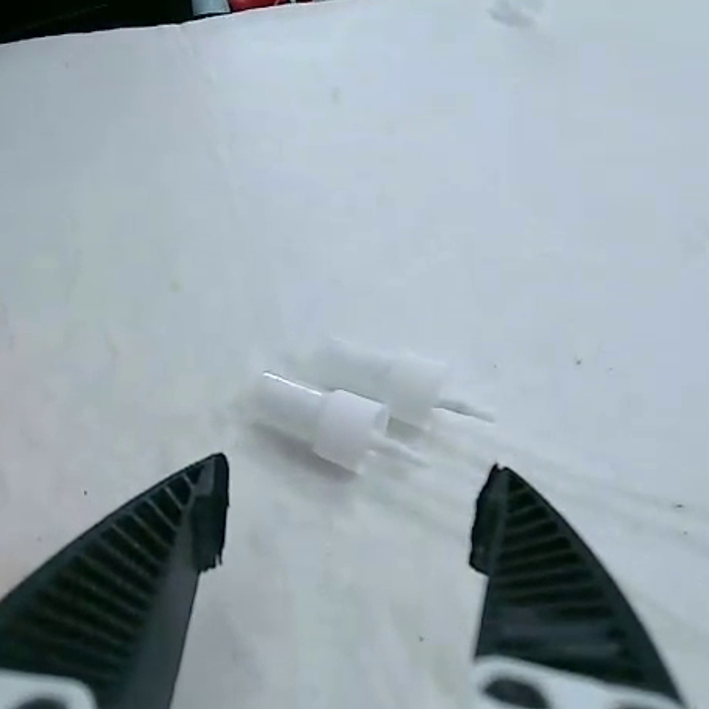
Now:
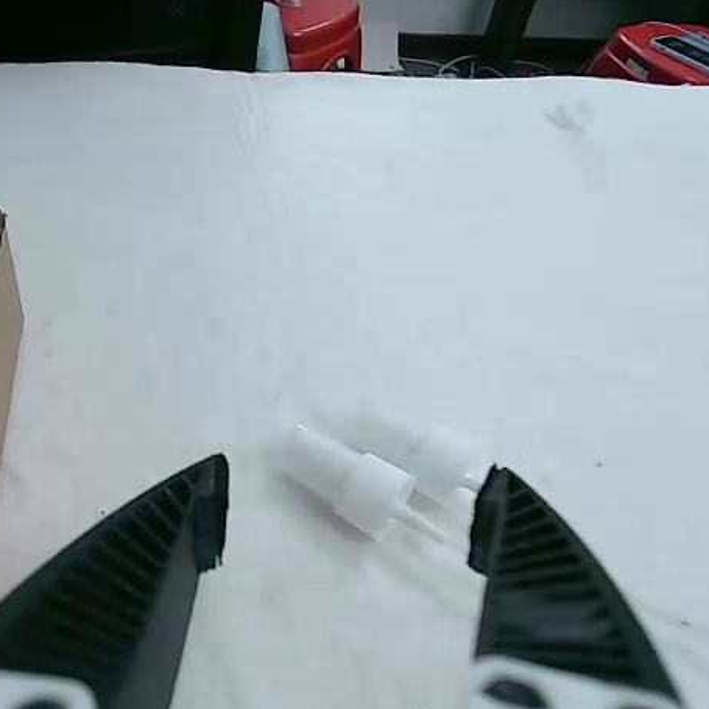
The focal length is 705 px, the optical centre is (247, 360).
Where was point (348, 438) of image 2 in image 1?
[321, 378]
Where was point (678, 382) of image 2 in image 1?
[654, 264]
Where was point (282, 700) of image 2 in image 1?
[282, 645]
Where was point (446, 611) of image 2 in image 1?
[437, 533]
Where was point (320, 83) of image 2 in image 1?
[255, 20]
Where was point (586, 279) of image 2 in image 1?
[549, 175]
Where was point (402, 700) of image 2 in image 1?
[402, 626]
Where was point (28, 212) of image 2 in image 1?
out of view
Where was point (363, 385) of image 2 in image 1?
[331, 322]
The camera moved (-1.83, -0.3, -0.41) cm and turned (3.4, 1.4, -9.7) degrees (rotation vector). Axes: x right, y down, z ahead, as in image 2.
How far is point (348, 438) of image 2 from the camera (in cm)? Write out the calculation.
In image 1: (321, 378)
Lens distortion: small
Corrected for the turn = (321, 378) rotated by (-3.4, -1.4, 9.7) degrees = (296, 430)
Disparity in x = 296 - 348 = -52 px
Pixels from centre = 296 - 247 = 49 px
Depth = (focal length * move right - pixels from centre * move ahead) / disparity = (705 * (-1.83) - 49 * (-0.41)) / (-52) = (-1290.15 - (-20.09)) / (-52) = -1270.06 / (-52) = 24.4 cm
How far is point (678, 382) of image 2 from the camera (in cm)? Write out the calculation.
In image 1: (654, 264)
Lens distortion: small
Corrected for the turn = (654, 264) rotated by (-3.4, -1.4, 9.7) degrees = (637, 374)
Disparity in x = 637 - 678 = -41 px
Pixels from centre = 637 - 247 = 390 px
Depth = (focal length * move right - pixels from centre * move ahead) / disparity = (705 * (-1.83) - 390 * (-0.41)) / (-41) = (-1290.15 - (-159.9)) / (-41) = -1130.25 / (-41) = 27.6 cm
